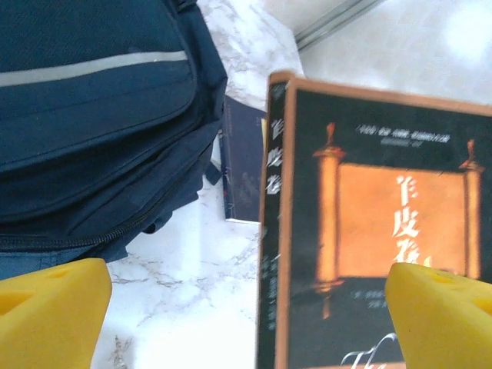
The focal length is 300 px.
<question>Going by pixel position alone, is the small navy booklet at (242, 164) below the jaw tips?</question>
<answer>no</answer>
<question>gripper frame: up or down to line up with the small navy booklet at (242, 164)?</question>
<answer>down</answer>
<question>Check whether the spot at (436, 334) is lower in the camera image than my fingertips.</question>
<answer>yes</answer>
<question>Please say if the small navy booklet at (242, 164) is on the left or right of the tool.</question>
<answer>left</answer>
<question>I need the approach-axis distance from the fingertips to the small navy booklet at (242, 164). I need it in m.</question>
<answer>0.312</answer>
